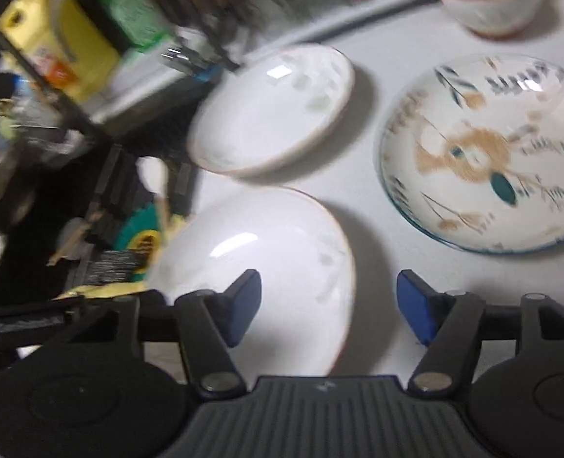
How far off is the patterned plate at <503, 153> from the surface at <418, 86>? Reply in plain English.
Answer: Close to 9.3 cm.
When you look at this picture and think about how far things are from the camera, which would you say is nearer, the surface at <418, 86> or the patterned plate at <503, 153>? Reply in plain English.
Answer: The patterned plate at <503, 153> is closest.
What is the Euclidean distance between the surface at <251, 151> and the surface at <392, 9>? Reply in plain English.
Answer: They're about 26.2 cm apart.
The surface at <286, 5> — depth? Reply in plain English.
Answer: The camera is 44.7 cm from the surface at <286, 5>.
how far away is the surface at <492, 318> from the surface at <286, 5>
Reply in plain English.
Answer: Approximately 50.6 cm.
